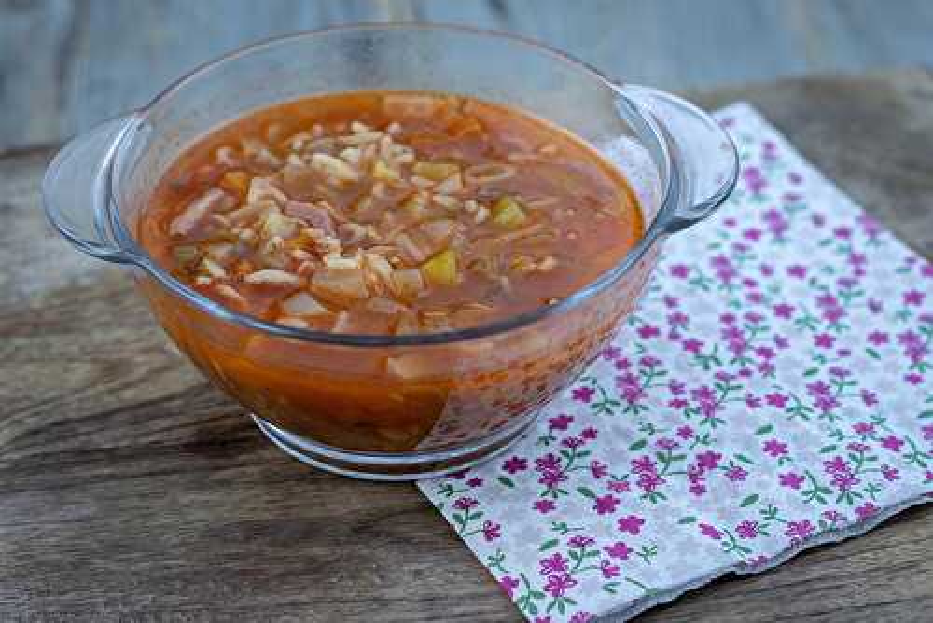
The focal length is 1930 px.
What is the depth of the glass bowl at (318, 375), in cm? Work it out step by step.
Opposite edges: (650, 87), (286, 454)
Physical size ≈ 14.4 cm
Size in pixels = √((650 - 286)² + (454 - 87)²) = 517 px
Depth = focal length · physical size / size in pixels = 1930 · 14.4 / 517 = 53.8 cm
